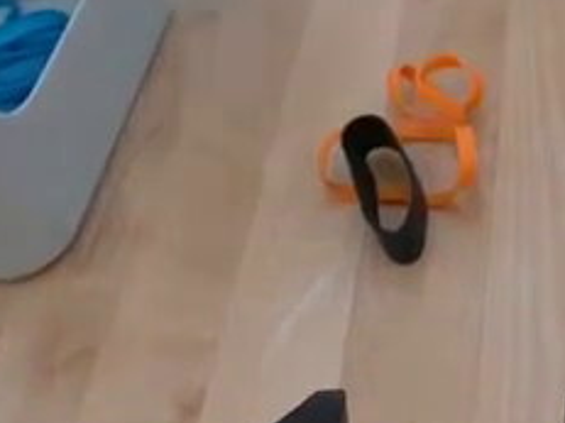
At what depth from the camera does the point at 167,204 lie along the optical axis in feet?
1.107

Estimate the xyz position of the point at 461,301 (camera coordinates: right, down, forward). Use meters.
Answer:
(0.061, 0.031, 0.265)

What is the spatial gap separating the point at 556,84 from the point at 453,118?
0.047 m

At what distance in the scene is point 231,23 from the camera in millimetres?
401

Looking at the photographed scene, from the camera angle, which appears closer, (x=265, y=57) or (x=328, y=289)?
(x=328, y=289)

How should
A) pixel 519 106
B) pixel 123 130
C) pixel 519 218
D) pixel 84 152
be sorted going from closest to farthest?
pixel 519 218
pixel 519 106
pixel 84 152
pixel 123 130

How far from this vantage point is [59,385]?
29.5 cm

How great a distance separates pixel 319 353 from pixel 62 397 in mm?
96

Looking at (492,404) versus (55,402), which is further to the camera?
(55,402)

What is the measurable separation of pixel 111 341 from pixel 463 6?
0.210m

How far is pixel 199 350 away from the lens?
28.6 centimetres

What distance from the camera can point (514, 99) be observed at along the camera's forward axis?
1.038 feet

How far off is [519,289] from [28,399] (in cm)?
18.1

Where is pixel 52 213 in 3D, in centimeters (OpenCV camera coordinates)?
(-8.8, 0.2, 32.4)

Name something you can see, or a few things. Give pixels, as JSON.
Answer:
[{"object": "orange band", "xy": [429, 123]}, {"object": "black band", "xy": [385, 189]}]

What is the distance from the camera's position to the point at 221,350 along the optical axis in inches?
11.13

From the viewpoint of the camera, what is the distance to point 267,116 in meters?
0.353

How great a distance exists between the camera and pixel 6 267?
0.326 meters
